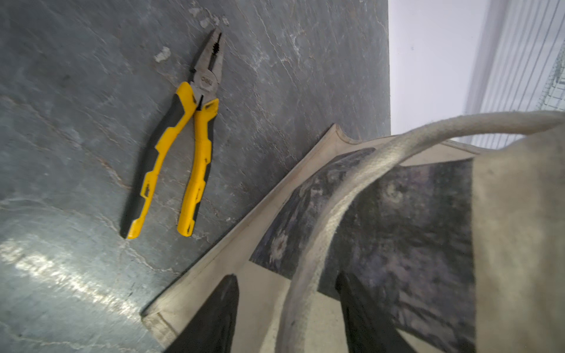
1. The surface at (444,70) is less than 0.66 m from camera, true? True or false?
True
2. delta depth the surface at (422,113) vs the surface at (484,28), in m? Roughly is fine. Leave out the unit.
0.16
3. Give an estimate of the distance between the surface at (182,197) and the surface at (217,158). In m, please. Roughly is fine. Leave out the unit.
0.05
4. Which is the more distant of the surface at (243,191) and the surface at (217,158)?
surface at (243,191)
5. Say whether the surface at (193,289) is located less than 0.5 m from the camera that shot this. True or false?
True
